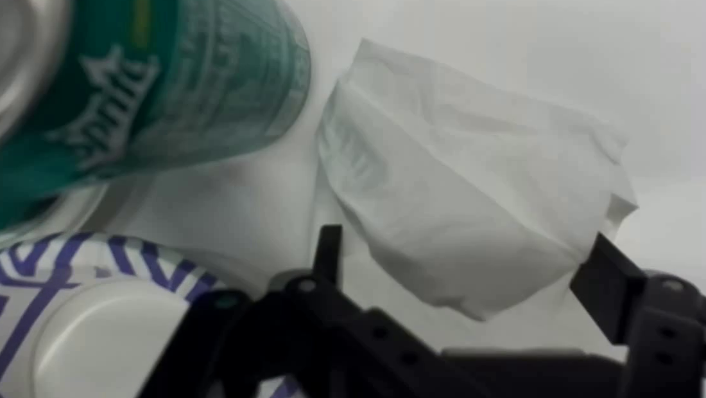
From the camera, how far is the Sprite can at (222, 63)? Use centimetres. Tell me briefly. The Sprite can at (222, 63) is at a depth of 9.3cm.
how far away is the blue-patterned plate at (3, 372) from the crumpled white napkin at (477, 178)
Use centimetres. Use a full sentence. The actual distance between the crumpled white napkin at (477, 178) and the blue-patterned plate at (3, 372) is close to 19.9cm.
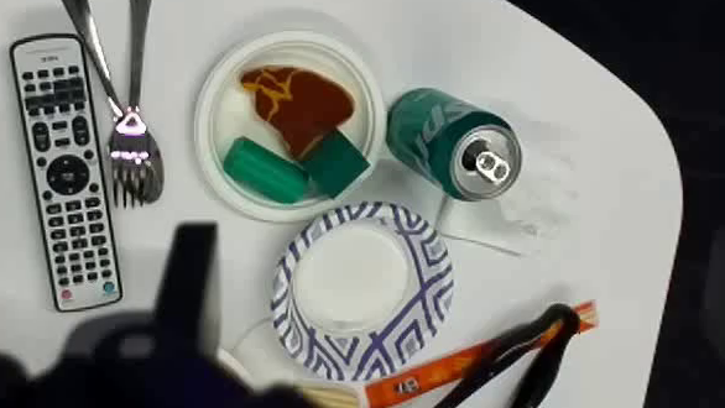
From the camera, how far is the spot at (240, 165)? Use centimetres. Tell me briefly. The spot at (240, 165) is at a depth of 67.5cm.
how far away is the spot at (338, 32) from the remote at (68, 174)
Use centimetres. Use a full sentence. The actual distance between the remote at (68, 174) and the spot at (338, 32) is close to 22.9cm.
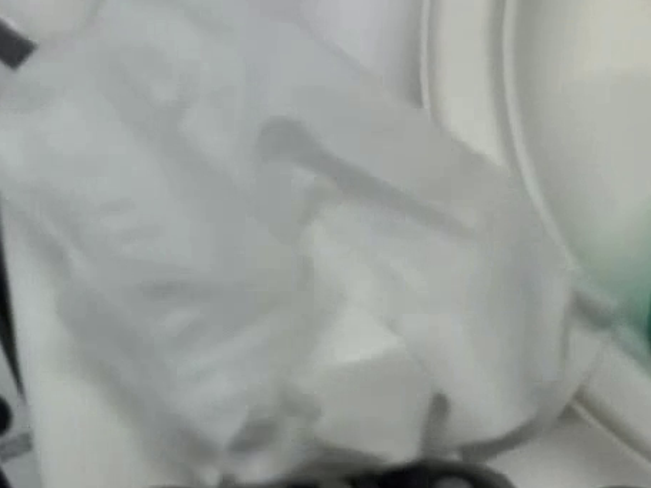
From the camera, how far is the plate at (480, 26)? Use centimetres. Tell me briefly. The plate at (480, 26) is at a depth of 17.0cm.
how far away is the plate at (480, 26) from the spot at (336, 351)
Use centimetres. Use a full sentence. The actual distance between the spot at (336, 351) and the plate at (480, 26) is close to 6.1cm.
